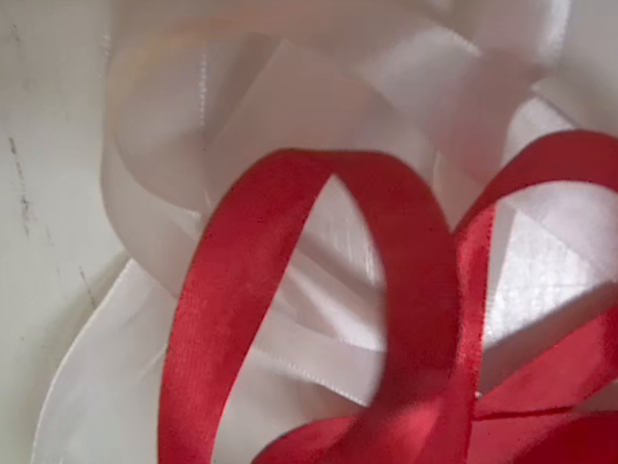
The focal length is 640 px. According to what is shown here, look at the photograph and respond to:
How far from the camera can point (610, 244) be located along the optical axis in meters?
0.14

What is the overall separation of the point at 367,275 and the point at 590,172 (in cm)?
5.4

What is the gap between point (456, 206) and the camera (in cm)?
13.9

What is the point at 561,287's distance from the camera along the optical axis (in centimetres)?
14.4

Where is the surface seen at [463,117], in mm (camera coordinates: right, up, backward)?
(33, 22, -133)

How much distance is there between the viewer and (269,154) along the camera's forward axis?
14.3 cm

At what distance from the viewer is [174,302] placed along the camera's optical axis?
16.0 centimetres

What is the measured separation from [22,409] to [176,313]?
6.2cm

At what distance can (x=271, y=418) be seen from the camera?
16.6 centimetres

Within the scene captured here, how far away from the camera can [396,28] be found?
12.8 cm

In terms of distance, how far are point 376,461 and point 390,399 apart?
16mm

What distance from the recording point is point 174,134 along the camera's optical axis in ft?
0.48

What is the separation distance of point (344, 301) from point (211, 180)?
4.0 cm

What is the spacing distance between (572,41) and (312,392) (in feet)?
0.32

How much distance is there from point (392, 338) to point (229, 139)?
0.06 meters

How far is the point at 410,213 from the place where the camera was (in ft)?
0.47

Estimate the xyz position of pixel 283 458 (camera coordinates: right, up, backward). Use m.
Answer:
(-0.006, -0.057, -0.170)

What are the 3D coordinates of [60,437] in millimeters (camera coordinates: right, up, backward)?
(-67, -53, -181)
